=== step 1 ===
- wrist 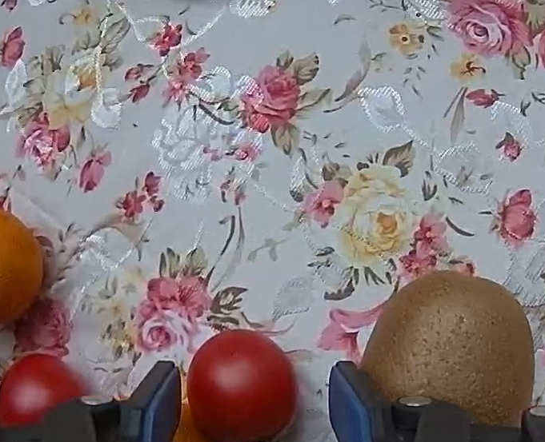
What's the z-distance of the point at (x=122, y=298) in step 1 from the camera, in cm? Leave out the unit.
20.4
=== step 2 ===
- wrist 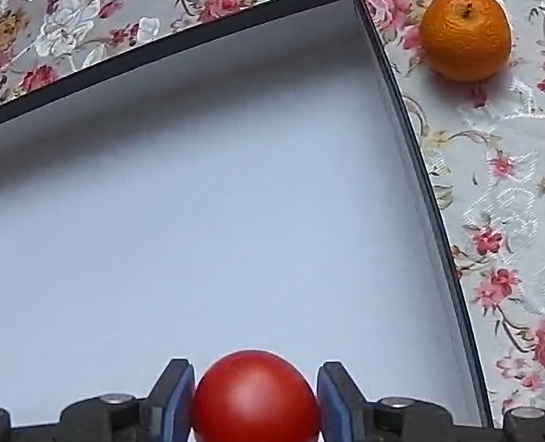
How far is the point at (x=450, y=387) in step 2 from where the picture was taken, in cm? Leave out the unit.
22.0
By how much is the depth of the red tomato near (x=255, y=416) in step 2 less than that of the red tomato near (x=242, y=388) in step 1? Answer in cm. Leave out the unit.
5.1
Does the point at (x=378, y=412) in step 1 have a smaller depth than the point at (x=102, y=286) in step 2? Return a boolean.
true
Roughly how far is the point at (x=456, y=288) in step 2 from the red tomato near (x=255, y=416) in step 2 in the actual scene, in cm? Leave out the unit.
10.3
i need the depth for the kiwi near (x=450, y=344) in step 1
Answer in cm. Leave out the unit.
14.6
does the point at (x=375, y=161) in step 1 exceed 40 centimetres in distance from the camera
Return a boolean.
false
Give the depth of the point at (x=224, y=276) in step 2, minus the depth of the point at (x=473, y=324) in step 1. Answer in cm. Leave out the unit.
10.9
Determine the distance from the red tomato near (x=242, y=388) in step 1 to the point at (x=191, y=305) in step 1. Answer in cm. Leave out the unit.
4.3
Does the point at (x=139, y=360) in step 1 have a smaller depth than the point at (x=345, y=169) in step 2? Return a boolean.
true
